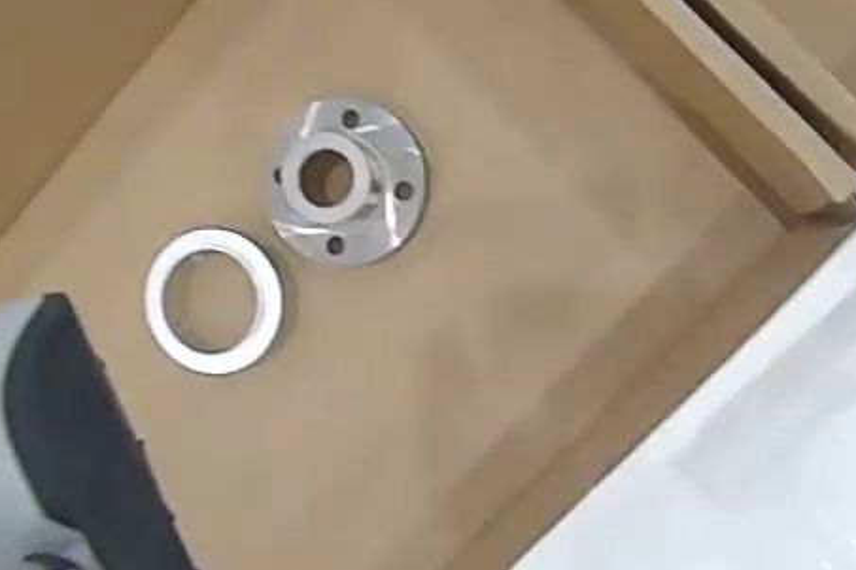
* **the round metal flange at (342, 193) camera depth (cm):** 29.9
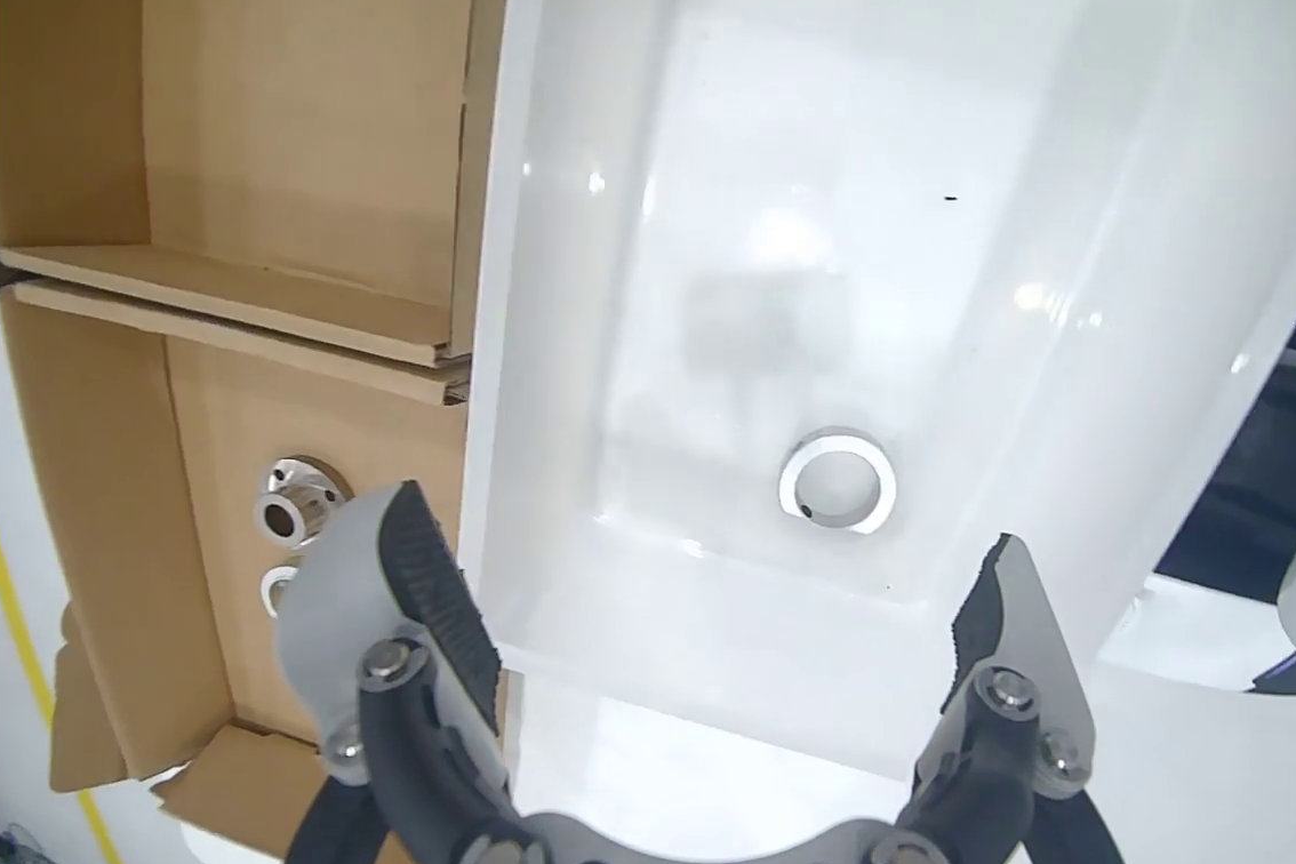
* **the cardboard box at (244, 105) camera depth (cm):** 21.8
